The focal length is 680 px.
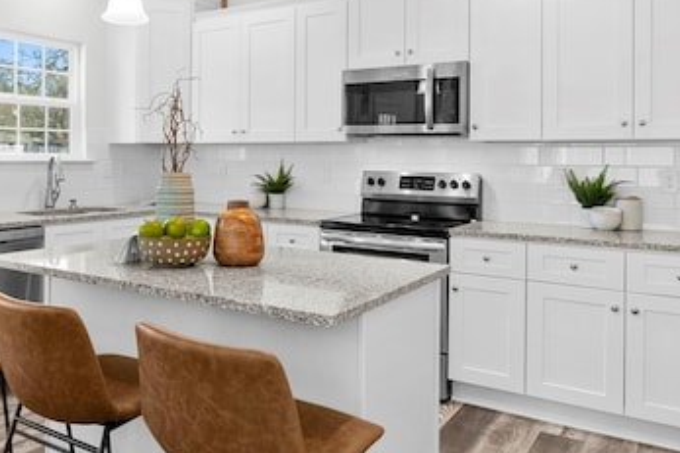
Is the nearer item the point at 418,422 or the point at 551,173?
the point at 418,422

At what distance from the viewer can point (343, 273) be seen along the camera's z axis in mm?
2197

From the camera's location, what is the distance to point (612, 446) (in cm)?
339

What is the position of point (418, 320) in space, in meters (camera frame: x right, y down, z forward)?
(0.24, 0.29, 2.24)

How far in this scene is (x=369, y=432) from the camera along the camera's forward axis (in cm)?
174

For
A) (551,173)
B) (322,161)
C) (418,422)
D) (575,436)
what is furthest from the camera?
(322,161)

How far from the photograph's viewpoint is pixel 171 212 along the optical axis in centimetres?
227

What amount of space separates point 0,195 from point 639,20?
3856 mm

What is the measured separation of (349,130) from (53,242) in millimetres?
1945

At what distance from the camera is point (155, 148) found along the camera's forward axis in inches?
214

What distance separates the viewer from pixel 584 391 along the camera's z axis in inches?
138

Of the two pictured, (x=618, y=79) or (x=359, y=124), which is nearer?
(x=618, y=79)

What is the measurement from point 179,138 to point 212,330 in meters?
3.30

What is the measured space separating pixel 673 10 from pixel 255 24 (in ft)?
8.30

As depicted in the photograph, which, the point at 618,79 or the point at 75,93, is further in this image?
the point at 75,93

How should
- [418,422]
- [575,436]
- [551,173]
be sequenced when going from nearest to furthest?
1. [418,422]
2. [575,436]
3. [551,173]

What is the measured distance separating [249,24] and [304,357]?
326 cm

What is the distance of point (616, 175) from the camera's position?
3.95 m

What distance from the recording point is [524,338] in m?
3.61

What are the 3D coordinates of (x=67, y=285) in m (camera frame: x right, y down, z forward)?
(-1.02, 0.22, 2.45)

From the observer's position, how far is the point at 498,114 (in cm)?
393

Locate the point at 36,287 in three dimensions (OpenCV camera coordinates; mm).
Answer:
(-1734, 351, 3727)

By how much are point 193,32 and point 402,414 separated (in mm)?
3628
